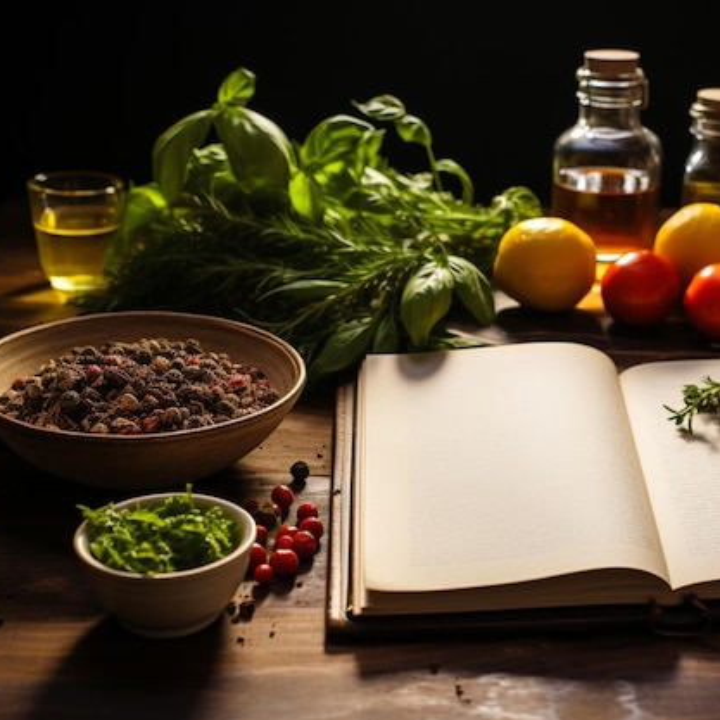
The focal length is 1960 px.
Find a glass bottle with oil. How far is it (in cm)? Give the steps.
Position in the image: (610, 157)
Endpoints: (608, 49), (612, 261)
Span in pixels = sqrt((612 - 608)^2 + (261 - 49)^2) = 212 px
Real span: about 15.9 cm
Distance = focal length * real span / span in pixels = 1960 * 15.9 / 212 = 147.0 cm
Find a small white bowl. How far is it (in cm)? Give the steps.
Position in the image: (175, 587)
Endpoints: (97, 596), (247, 560)
Span in pixels = sqrt((247 - 97)^2 + (596 - 560)^2) = 154 px
Real span: about 7.6 cm
Distance = focal length * real span / span in pixels = 1960 * 7.6 / 154 = 96.7 cm
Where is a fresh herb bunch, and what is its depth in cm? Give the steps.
Position in the image: (308, 232)
Endpoints: (125, 214), (494, 249)
Span in pixels = sqrt((494 - 125)^2 + (249 - 214)^2) = 371 px
Real span: about 26.0 cm
Distance = focal length * real span / span in pixels = 1960 * 26.0 / 371 = 137.4 cm
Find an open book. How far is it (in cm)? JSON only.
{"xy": [613, 492], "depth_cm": 108.3}
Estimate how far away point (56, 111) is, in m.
1.768
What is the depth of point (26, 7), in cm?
171.6
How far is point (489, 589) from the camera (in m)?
1.007
